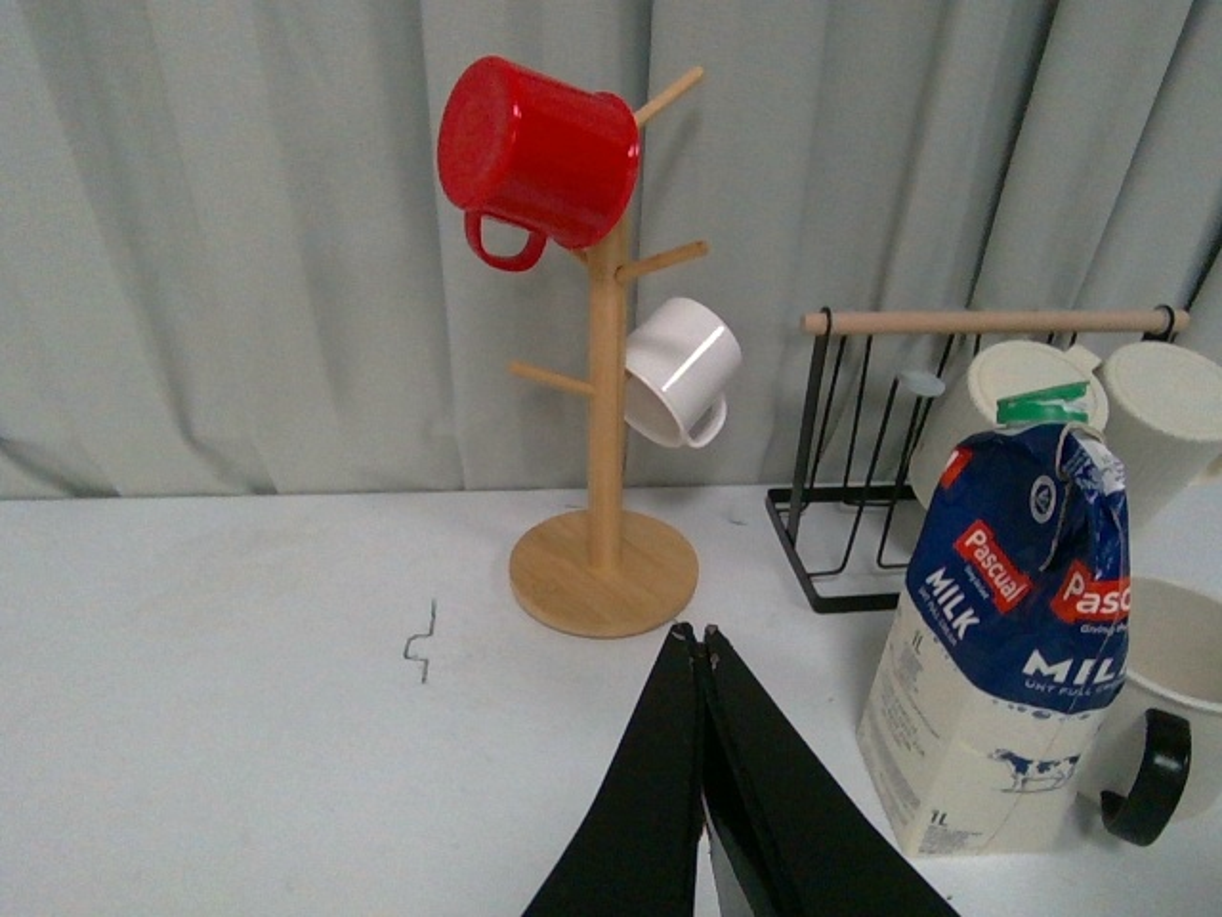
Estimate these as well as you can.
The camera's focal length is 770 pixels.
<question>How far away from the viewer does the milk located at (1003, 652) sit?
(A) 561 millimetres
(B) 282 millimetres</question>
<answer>B</answer>
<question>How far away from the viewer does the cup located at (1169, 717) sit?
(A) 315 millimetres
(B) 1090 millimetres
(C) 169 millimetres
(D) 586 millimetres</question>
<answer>A</answer>
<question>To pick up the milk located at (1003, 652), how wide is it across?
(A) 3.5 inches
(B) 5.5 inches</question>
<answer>A</answer>
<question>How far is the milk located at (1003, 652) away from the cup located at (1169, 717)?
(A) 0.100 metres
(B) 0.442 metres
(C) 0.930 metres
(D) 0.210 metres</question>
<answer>A</answer>
